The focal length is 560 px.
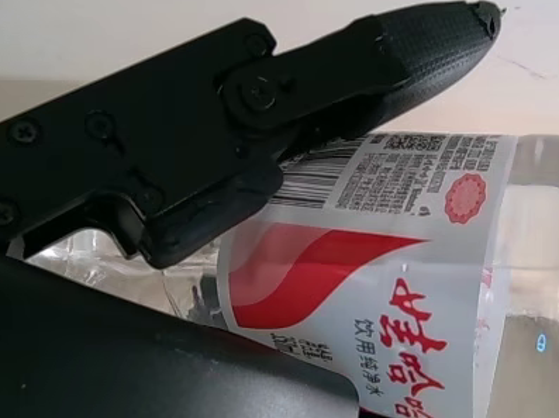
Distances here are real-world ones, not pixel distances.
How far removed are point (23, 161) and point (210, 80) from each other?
28mm

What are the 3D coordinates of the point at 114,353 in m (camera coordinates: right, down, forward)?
(-0.018, 0.016, 0.061)

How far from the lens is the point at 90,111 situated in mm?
78

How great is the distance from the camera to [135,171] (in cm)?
7.8

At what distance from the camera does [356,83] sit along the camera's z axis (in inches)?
3.53

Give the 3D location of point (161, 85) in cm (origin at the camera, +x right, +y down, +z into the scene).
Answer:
(-1.7, -1.8, 8.2)

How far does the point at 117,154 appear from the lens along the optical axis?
0.078 metres

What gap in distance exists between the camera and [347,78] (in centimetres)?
8.9

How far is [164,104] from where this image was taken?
81 millimetres

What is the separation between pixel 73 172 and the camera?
0.075m

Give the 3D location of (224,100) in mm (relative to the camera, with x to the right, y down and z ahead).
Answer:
(-8, -16, 83)

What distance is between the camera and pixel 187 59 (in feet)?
0.274

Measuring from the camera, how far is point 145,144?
0.259ft
